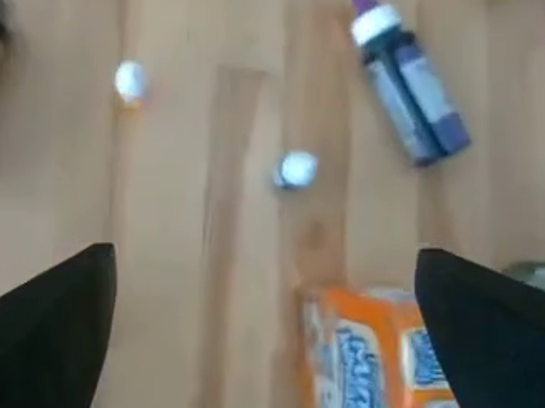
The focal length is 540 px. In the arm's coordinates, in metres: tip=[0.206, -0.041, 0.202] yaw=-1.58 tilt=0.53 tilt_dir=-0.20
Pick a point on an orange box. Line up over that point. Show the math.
Orange box: at (382, 380)
Going straight down, the gripper lands at: (196, 270)
Error right in the image ≈ 0.065 m
Error up in the image ≈ -0.043 m
Image right, in the arm's axes = (cos(yaw), sin(yaw)) = (cos(-1.58), sin(-1.58)) = (-0.009, -1.000)
Image up, in the arm's axes = (-sin(yaw), cos(yaw)) = (1.000, -0.009)
Move = error right × image right + error up × image up = 0.065 × (-0.009, -1.000) + (-0.043) × (1.000, -0.009) = (-0.044, -0.065) m
Target = tip + move = (0.206, -0.041) + (-0.044, -0.065) = (0.162, -0.106) m
Distance to move = √((-0.044)² + (-0.065)²) = 0.078 m
Already lined up (within 0.02 m)? 0.078 ≥ 0.02, so no
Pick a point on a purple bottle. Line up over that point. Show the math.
Purple bottle: at (405, 86)
Going straight down, the gripper lands at: (196, 270)
Error right in the image ≈ 0.114 m
Error up in the image ≈ 0.102 m
Image right, in the arm's axes = (cos(yaw), sin(yaw)) = (cos(-1.58), sin(-1.58)) = (-0.009, -1.000)
Image up, in the arm's axes = (-sin(yaw), cos(yaw)) = (1.000, -0.009)
Move = error right × image right + error up × image up = 0.114 × (-0.009, -1.000) + 0.102 × (1.000, -0.009) = (0.101, -0.115) m
Target = tip + move = (0.206, -0.041) + (0.101, -0.115) = (0.307, -0.156) m
Distance to move = √(0.101² + (-0.115)²) = 0.153 m
Already lined up (within 0.02 m)? 0.153 ≥ 0.02, so no
